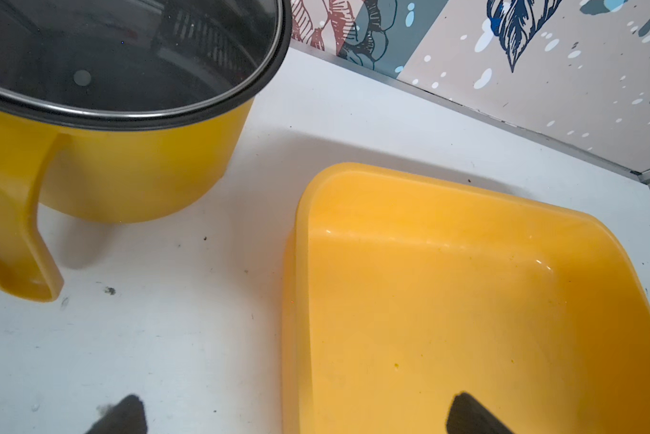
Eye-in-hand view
- What is the projected distance from the fingertips to the yellow lidded pot seen at <97, 145> along the approach direction, in cm? Number only.
= 6.1
- Tell me whether the hand should shift up or down, as the wrist camera sees it, to point at the yellow lidded pot seen at <97, 145>.
= up
- Does the end effector need a leftward or rightward shift to align with the yellow lidded pot seen at <97, 145>?
= left
